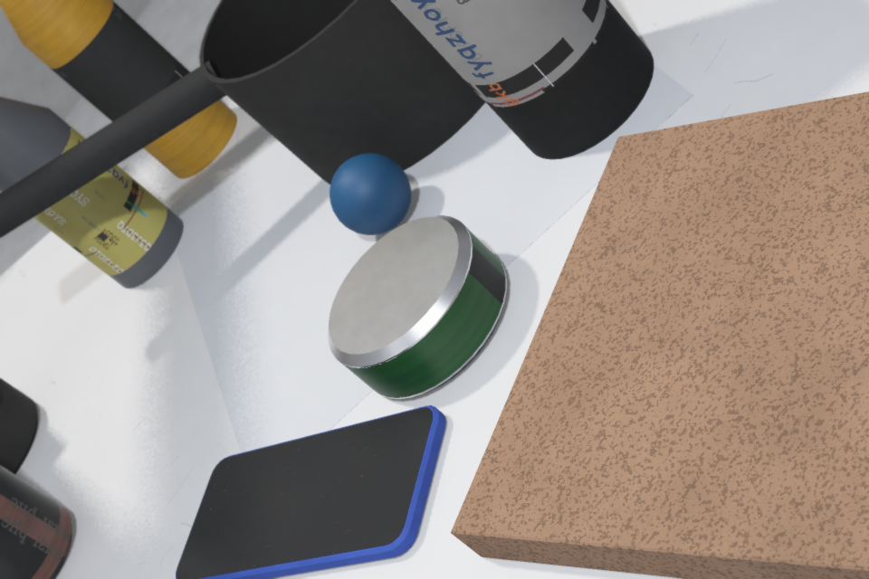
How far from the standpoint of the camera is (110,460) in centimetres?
79.0

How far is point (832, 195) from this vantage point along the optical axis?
1.679 feet

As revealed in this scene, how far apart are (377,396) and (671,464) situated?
20.7 cm

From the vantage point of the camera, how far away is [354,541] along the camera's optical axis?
1.942 feet

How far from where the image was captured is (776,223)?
522mm

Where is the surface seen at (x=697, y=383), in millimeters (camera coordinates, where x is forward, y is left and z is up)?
(499, -94, -33)

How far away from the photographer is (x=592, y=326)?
555 mm

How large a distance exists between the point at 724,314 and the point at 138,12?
11.771ft

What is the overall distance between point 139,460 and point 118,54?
0.916ft

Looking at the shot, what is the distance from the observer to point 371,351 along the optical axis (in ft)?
2.032

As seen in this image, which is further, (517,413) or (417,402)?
(417,402)

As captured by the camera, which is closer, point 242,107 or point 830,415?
point 830,415

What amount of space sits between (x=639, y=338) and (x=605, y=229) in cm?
7.0

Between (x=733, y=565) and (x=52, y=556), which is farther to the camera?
(x=52, y=556)

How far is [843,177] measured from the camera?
20.23 inches

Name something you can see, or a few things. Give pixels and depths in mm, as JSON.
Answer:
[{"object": "phone", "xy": [317, 500], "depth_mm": 626}, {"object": "can", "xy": [417, 307], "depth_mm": 617}]

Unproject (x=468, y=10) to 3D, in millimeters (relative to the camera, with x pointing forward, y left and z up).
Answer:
(616, -15, 123)

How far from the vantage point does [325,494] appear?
625mm
